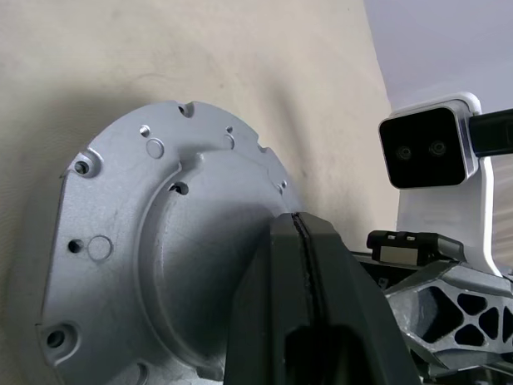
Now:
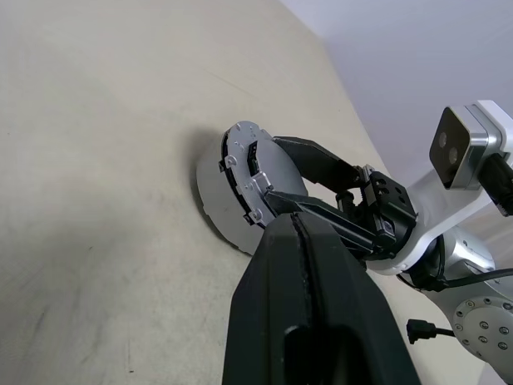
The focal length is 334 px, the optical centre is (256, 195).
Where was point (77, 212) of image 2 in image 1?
out of view
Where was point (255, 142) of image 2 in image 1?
moved
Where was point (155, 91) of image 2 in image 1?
out of view
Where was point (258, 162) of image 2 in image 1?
moved
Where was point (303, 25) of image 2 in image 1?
out of view
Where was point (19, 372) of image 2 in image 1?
out of view
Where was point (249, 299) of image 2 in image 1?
on the gripper
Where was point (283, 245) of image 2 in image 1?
on the gripper
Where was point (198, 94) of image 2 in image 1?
out of view
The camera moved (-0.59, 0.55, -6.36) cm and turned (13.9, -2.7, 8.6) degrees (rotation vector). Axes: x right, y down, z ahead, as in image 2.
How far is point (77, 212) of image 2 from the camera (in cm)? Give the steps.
In image 1: out of view, so can't triangulate
Depth ≈ 15.0 cm
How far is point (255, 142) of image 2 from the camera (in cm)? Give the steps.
In image 1: it moved, so can't triangulate
Depth ≈ 21.2 cm
